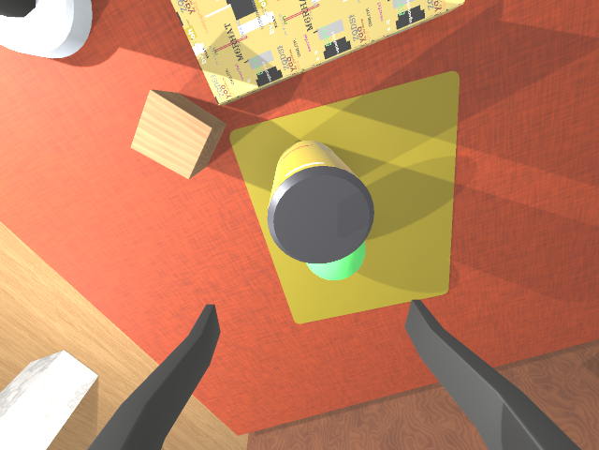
the can at 317,205 z distance from camera = 13.8 cm
the cube at 177,133 camera depth = 18.7 cm
the point at 147,368 distance from lens = 156.8 cm
the point at 90,107 camera distance = 21.9 cm
the point at 515,241 depth value = 30.3 cm
depth order the point at 553,199 vs the point at 159,115 - farther = The point at 553,199
d_depth(the point at 571,274, the point at 491,85) = 10.7 cm
estimated 3D distance, the can at 317,205 to the cube at 177,133 = 13.2 cm
